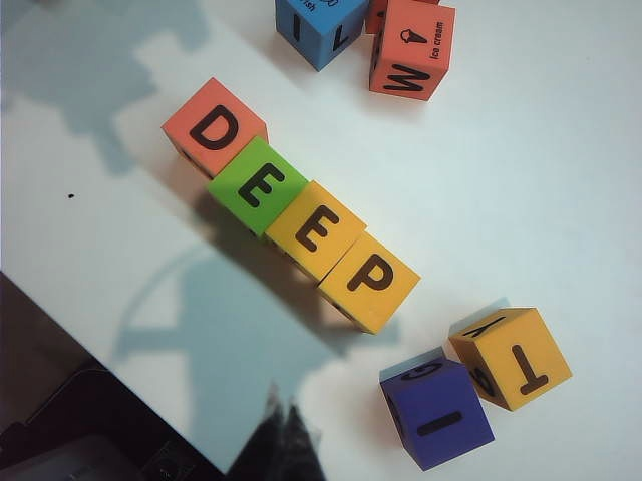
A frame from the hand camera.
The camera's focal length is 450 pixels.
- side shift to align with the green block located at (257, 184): 43mm left.
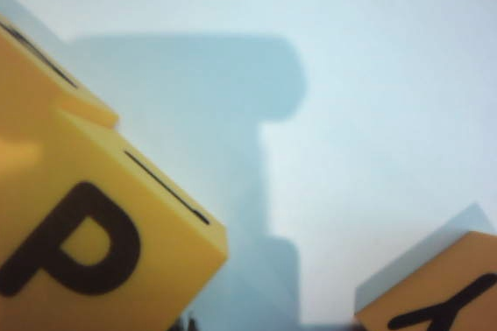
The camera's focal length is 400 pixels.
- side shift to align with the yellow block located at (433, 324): 65mm right.
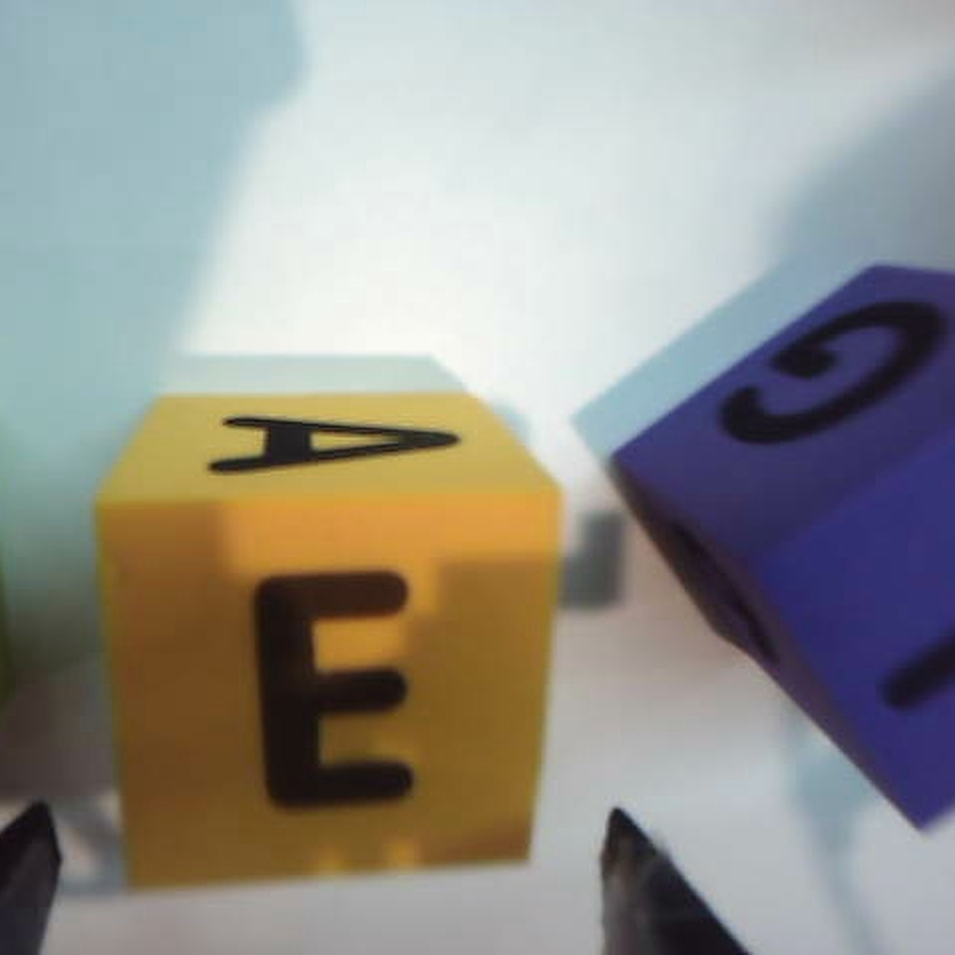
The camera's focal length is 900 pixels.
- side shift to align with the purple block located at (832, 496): 58mm right.
